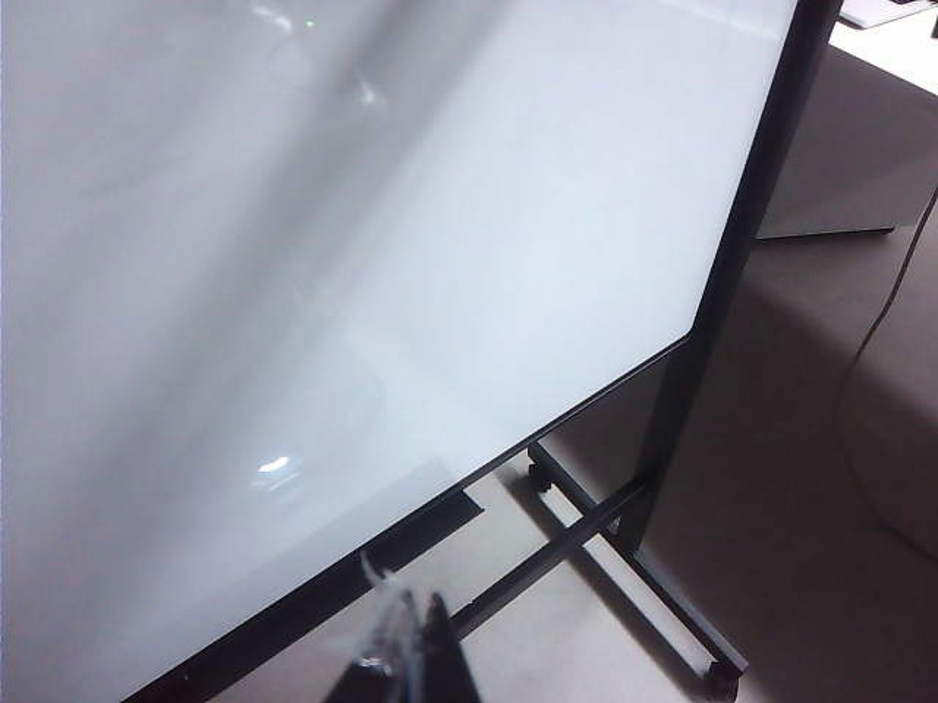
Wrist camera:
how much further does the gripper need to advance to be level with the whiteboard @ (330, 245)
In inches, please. about 10.5 in
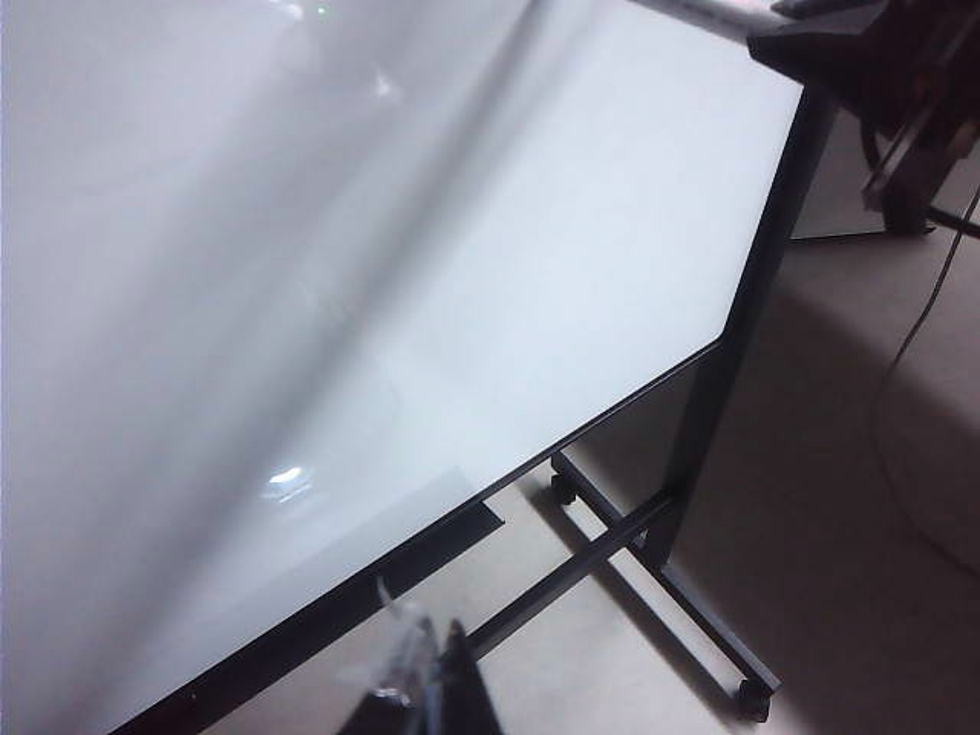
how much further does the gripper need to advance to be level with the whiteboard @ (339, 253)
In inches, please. about 10.5 in
